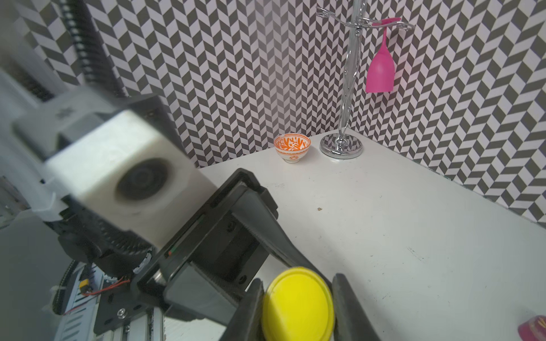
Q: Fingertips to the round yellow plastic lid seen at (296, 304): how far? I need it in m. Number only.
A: 0.012
